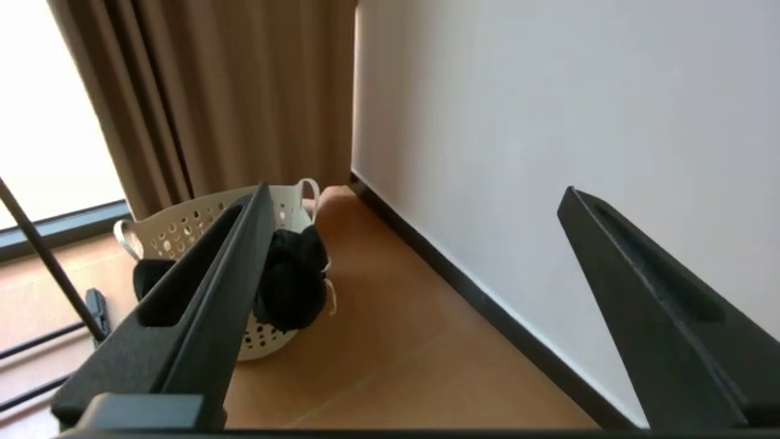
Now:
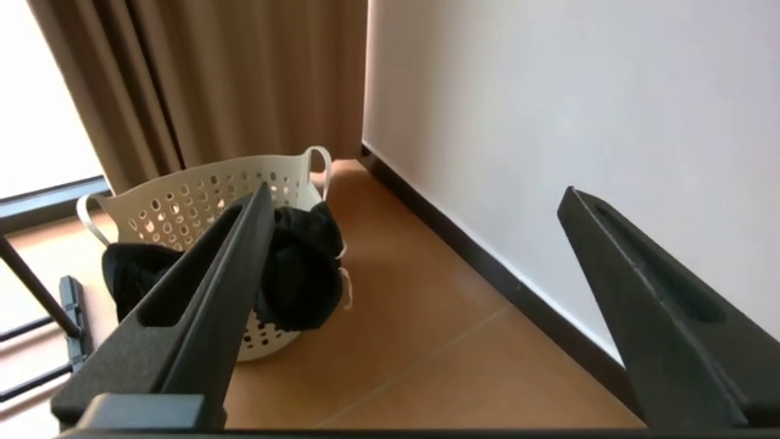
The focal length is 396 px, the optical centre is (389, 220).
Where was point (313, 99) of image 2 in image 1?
[307, 133]
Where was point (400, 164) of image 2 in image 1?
[384, 189]
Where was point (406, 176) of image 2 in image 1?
[389, 200]
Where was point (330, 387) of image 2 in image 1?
[318, 382]
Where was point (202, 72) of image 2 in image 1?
[212, 114]
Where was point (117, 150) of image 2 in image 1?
[138, 180]
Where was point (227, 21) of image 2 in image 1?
[233, 71]
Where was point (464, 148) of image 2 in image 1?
[436, 177]
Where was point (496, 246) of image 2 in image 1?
[465, 262]
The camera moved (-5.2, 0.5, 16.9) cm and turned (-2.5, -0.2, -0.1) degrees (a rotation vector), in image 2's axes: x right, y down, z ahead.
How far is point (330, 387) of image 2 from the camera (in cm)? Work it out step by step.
In image 1: (318, 382)
Lens distortion: small
Corrected for the turn = (318, 382) rotated by (2.5, 0.2, 0.1) degrees = (320, 362)
Parallax in y = 362 - 387 = -25 px
Pixels from centre = 362 - 220 = 142 px
Depth = (focal length * move down - pixels from centre * move ahead) / parallax = (396 * 0.5 - 142 * 16.9) / (-25) = (198 - 2399.8) / (-25) = -2201.8 / (-25) = 88.1 cm
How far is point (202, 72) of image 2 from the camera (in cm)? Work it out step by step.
In image 1: (212, 114)
Lens distortion: small
Corrected for the turn = (212, 114) rotated by (2.5, 0.2, 0.1) degrees = (212, 95)
Parallax in y = 95 - 72 = 23 px
Pixels from centre = 95 - 220 = -125 px
Depth = (focal length * move down - pixels from centre * move ahead) / parallax = (396 * 0.5 - (-125) * 16.9) / 23 = (198 - (-2112.5)) / 23 = 2310.5 / 23 = 100.5 cm
